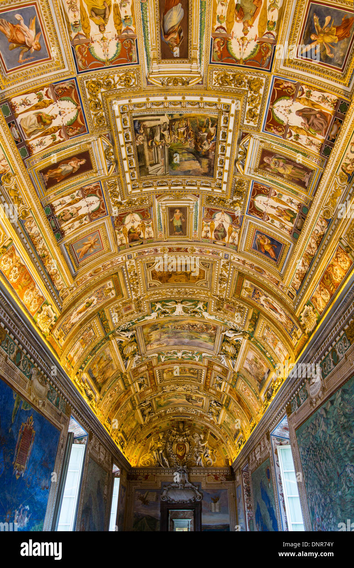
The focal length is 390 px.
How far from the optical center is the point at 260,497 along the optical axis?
62.3 ft

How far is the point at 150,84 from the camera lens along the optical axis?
30.6ft

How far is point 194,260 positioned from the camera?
1489 centimetres

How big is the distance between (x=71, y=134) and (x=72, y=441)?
10400mm

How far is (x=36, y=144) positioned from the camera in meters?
9.28

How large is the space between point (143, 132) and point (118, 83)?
1.47m

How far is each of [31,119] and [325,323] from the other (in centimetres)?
891

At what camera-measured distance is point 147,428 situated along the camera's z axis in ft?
94.3

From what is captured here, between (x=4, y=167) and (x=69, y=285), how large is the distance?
4.97 meters

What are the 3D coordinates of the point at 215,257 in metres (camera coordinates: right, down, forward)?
(1.44, -1.00, 14.42)

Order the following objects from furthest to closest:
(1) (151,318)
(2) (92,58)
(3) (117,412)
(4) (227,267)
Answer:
1. (3) (117,412)
2. (1) (151,318)
3. (4) (227,267)
4. (2) (92,58)

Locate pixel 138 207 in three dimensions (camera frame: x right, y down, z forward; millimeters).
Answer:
(-1241, -2488, 12531)

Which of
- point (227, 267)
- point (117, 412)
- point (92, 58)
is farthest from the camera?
point (117, 412)

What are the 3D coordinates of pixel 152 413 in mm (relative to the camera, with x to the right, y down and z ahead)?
(-1738, 9272, 27578)

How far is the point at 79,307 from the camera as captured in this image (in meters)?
14.0

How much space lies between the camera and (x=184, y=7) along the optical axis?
26.1 feet

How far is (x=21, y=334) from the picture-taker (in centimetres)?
1024

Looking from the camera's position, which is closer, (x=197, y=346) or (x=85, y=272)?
(x=85, y=272)

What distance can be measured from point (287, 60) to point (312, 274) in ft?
18.7

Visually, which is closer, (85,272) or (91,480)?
(85,272)

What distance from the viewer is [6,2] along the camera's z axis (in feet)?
22.7

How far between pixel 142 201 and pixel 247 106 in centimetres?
438

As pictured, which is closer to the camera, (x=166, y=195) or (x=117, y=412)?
(x=166, y=195)
